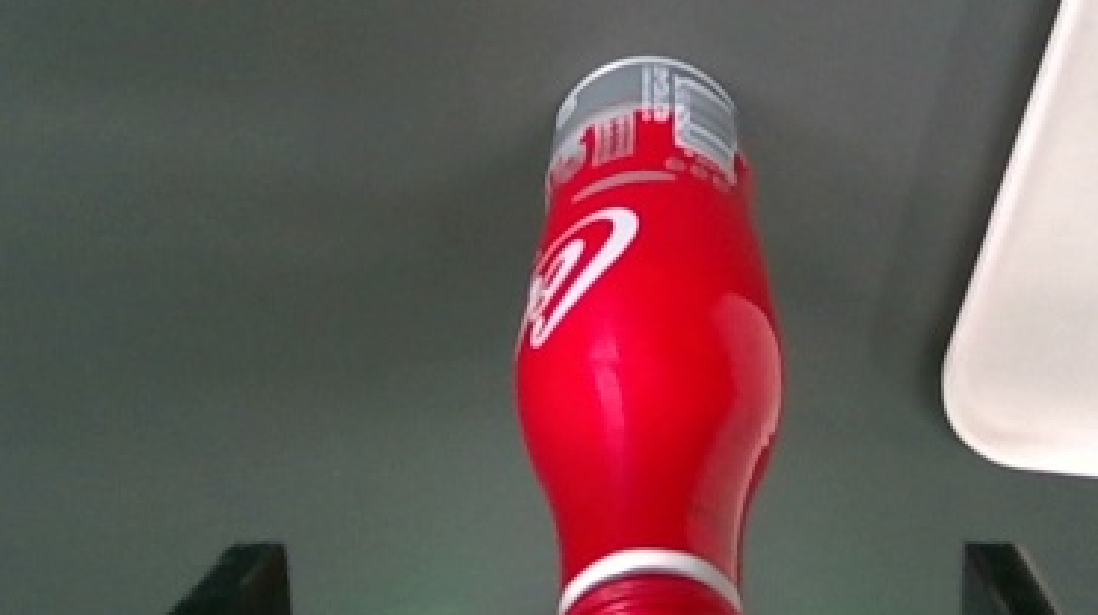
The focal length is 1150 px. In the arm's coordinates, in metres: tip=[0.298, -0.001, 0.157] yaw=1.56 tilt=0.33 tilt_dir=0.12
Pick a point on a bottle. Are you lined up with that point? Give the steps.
Bottle: at (649, 362)
Going straight down, the gripper lands at: (616, 406)
Error right in the picture ≈ 0.005 m
Error up in the picture ≈ 0.002 m
Picture right, in the arm's axes = (cos(yaw), sin(yaw)) = (cos(1.56), sin(1.56)) = (0.011, 1.000)
Picture up, in the arm's axes = (-sin(yaw), cos(yaw)) = (-1.000, 0.011)
Move = error right × picture right + error up × picture up = 0.005 × (0.011, 1.000) + 0.002 × (-1.000, 0.011) = (-0.002, 0.005) m
New position = tip + move = (0.298, -0.001) + (-0.002, 0.005) = (0.296, 0.004) m
Length of the move = √((-0.002)² + 0.005²) = 0.005 m
Lined up (within 0.02 m)? 0.005 < 0.02, so yes
